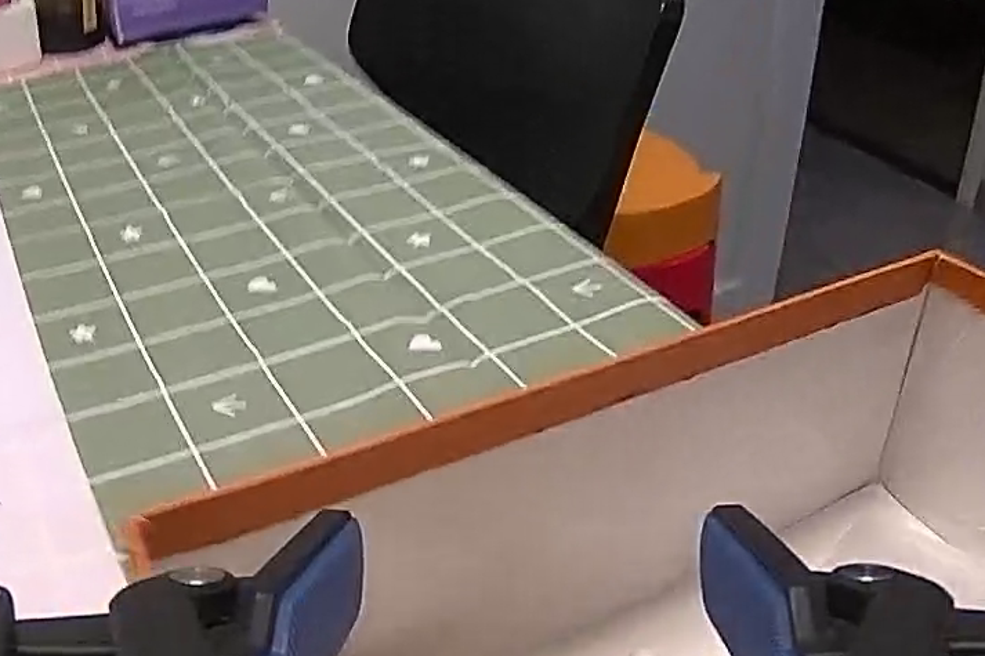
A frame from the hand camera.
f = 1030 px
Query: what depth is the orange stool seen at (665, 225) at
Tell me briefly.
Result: Estimated at 1.044 m.
